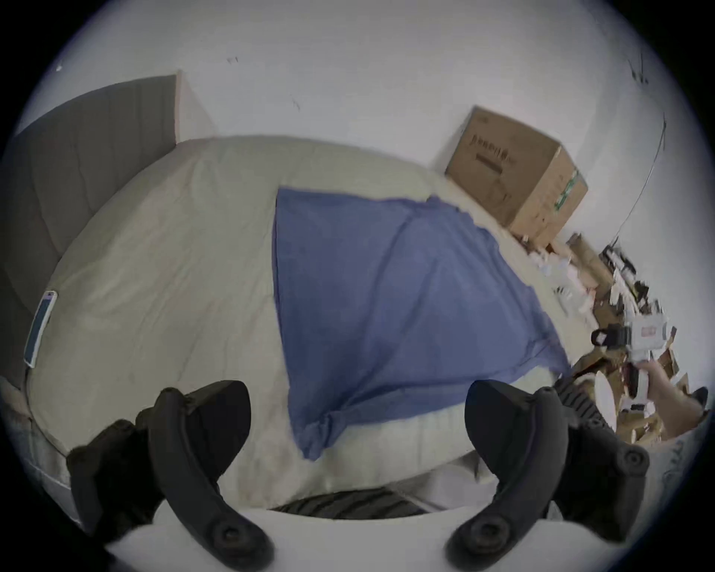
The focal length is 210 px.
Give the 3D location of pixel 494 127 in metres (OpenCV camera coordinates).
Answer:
(0.702, -0.823, 0.732)

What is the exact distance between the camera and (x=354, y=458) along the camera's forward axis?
16.8 centimetres

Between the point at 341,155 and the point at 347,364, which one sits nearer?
the point at 347,364

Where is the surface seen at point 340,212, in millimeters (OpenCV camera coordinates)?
(-36, -160, 434)

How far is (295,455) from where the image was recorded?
0.502ft

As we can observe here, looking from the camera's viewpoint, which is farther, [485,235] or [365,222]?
[485,235]

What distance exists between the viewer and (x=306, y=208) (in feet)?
1.345

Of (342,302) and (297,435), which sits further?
(342,302)

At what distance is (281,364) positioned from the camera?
210mm

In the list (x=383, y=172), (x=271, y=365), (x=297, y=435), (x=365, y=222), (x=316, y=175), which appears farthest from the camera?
(x=383, y=172)

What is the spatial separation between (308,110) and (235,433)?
1.128m

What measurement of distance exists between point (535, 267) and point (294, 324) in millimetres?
891

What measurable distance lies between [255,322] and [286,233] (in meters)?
0.176

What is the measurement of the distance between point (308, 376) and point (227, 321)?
4.57 inches

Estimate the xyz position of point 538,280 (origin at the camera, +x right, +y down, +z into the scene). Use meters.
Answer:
(0.635, -0.021, 0.571)

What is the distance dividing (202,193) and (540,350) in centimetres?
83.1

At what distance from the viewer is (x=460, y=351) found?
0.932ft

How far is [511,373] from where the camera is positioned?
0.923 ft

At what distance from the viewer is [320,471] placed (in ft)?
0.495

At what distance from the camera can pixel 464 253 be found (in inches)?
18.85

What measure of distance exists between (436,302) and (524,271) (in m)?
0.498

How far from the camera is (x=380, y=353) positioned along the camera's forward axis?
0.250 metres

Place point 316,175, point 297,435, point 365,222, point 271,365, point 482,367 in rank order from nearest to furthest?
point 297,435, point 271,365, point 482,367, point 365,222, point 316,175
